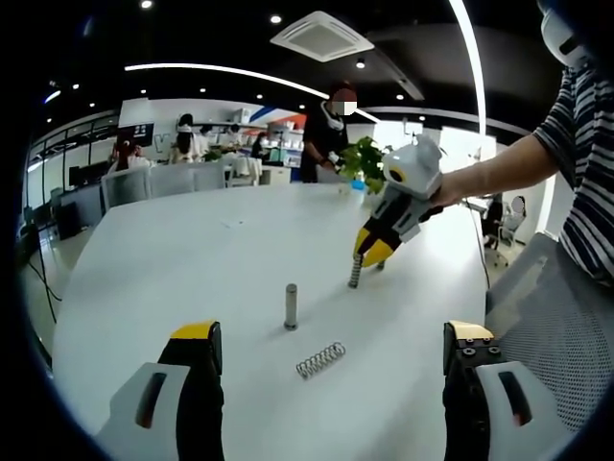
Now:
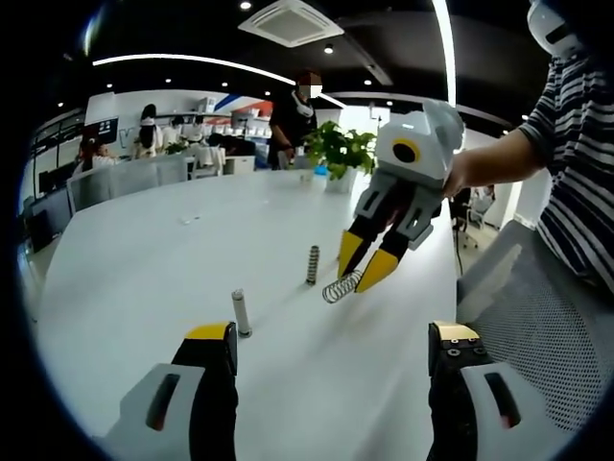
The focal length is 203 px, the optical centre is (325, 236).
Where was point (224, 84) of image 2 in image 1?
[259, 96]
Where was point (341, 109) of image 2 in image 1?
[374, 123]
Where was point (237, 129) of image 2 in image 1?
[273, 141]
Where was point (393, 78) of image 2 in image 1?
[424, 92]
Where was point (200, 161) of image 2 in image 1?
[236, 171]
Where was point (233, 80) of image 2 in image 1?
[268, 92]
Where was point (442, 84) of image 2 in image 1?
[472, 99]
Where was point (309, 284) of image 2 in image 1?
[350, 287]
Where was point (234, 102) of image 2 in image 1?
[269, 114]
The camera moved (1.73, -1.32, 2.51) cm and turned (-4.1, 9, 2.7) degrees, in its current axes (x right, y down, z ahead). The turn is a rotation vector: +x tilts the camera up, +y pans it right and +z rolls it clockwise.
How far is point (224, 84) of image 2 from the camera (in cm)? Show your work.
Match in image 1: (259, 96)
Lens distortion: too large to triangulate
Estimated depth ≈ 343.6 cm
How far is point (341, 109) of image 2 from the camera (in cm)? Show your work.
Match in image 1: (374, 123)
Lens distortion: too large to triangulate
Estimated depth ≈ 453.9 cm
